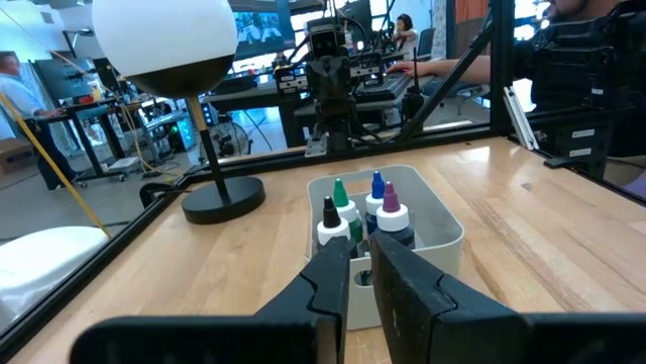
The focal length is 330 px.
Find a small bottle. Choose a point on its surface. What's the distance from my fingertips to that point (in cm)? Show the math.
Where the fingertips would meet: pixel (355, 243), depth ≈ 11.0 cm
Small bottle: pixel (394, 220), depth ≈ 28.1 cm
Forward = object depth - fingertip depth = 28.1 - 11.0 = 17.1 cm
Right of the fingertips ≈ 4.9 cm
Down from the fingertips ≈ 1.1 cm
Total distance = √(forward² + right² + down²) = √(17.1² + 4.9² + 1.1²) = 17.8 cm
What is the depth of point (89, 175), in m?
4.047
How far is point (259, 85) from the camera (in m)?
1.323
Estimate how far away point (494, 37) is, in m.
0.674
